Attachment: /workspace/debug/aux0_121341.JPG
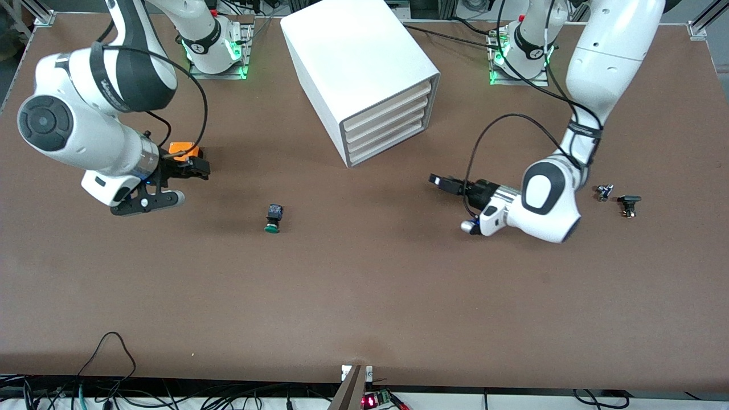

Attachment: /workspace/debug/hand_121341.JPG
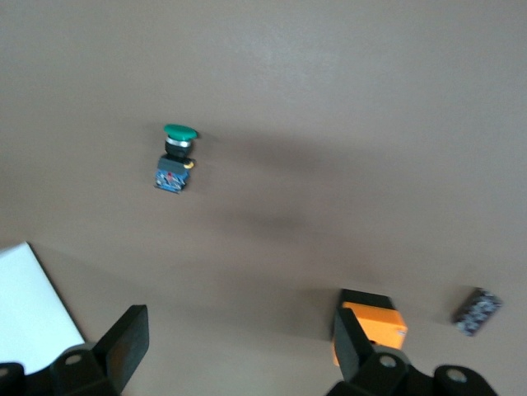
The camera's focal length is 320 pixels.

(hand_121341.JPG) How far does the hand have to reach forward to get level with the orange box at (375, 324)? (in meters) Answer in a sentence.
The forward offset of the orange box at (375, 324) from the gripper's fingertips along the tool axis is 0.213 metres.

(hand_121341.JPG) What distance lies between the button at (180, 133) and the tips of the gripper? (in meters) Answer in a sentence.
From the end effector fingertips to the button at (180, 133) it is 0.263 metres.

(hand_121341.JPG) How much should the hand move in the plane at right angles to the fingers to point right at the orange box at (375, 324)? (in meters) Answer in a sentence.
For a straight-on approach to the orange box at (375, 324), shift the end effector 0.149 metres to the right and 0.120 metres down.

